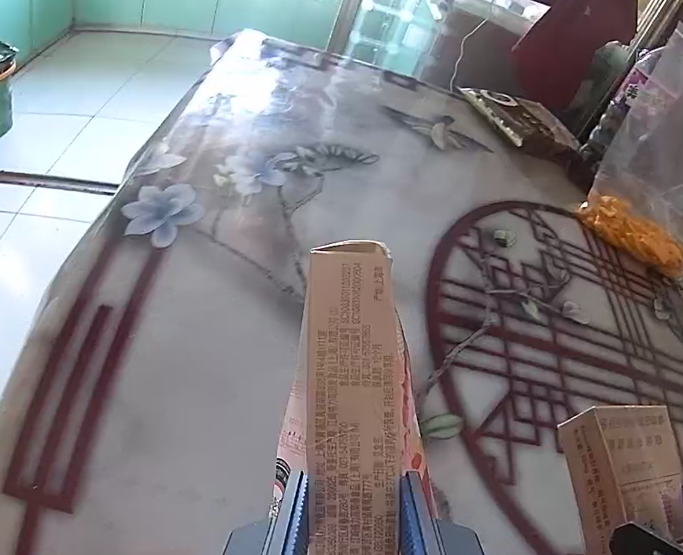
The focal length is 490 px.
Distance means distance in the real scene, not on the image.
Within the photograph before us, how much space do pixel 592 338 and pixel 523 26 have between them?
891 millimetres

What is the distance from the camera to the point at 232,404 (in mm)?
246

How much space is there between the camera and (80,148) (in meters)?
1.501

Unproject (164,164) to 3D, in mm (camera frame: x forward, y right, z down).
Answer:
(364, -141, -95)

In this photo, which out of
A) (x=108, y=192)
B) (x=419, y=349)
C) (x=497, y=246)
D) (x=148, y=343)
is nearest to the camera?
(x=148, y=343)

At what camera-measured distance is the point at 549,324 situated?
36.4 centimetres

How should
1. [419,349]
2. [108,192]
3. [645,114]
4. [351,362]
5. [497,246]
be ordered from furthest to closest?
1. [108,192]
2. [645,114]
3. [497,246]
4. [419,349]
5. [351,362]

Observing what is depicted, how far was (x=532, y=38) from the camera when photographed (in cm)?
91.1

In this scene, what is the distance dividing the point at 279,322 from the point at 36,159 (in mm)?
1595

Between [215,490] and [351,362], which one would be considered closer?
[351,362]

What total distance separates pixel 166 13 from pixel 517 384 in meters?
2.642

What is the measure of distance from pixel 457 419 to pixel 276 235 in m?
0.175

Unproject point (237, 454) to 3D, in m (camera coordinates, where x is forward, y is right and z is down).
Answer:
(0.228, -0.053, 0.087)

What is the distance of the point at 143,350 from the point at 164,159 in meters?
0.183

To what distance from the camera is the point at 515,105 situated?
596 millimetres

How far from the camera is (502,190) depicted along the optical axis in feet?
1.585

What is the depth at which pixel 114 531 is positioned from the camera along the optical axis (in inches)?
7.21

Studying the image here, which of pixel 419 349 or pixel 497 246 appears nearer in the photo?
pixel 419 349

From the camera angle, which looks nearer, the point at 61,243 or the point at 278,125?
the point at 278,125

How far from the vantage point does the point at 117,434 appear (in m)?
0.216

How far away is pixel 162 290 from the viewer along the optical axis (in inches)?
11.14

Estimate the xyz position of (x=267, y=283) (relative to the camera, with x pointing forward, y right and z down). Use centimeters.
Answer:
(30.9, -4.7, 0.3)

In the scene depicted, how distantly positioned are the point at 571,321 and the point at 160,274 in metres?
0.321
